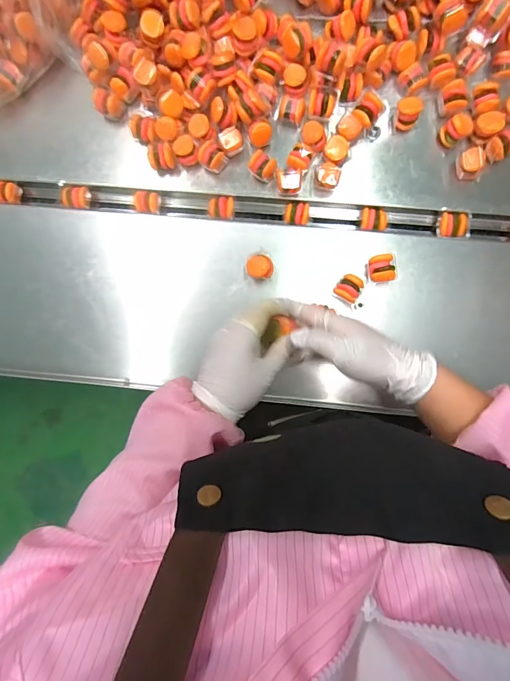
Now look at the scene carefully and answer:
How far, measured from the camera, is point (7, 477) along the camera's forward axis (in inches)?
52.45

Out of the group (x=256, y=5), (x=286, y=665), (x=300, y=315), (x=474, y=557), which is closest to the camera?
(x=286, y=665)

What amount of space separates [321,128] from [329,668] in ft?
1.662

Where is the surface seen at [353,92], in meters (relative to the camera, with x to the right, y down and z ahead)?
(0.125, -0.313, 0.468)

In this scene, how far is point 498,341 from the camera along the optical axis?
18.45 inches

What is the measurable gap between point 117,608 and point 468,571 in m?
0.191

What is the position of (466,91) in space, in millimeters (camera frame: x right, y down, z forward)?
(262, -308, 459)

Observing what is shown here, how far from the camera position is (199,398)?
34.7 cm

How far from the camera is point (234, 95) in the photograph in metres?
0.462

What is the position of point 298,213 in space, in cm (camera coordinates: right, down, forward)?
(5.7, -16.6, 48.8)

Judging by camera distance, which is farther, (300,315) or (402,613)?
(300,315)

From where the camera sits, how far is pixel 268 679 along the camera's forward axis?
0.486 feet

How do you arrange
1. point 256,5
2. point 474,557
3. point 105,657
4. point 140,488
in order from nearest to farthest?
point 105,657 → point 474,557 → point 140,488 → point 256,5

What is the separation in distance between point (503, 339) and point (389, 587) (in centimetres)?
38.2

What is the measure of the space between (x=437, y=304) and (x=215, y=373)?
1.040ft

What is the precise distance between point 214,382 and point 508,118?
49.4cm

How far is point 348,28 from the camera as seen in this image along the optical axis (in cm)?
45.2

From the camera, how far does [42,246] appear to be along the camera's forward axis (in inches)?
19.86

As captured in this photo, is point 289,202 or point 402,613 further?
point 289,202

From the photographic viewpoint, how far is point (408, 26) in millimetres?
449

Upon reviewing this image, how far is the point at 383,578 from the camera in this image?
207mm

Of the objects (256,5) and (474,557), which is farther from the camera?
(256,5)

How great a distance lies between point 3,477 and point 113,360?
1222 millimetres
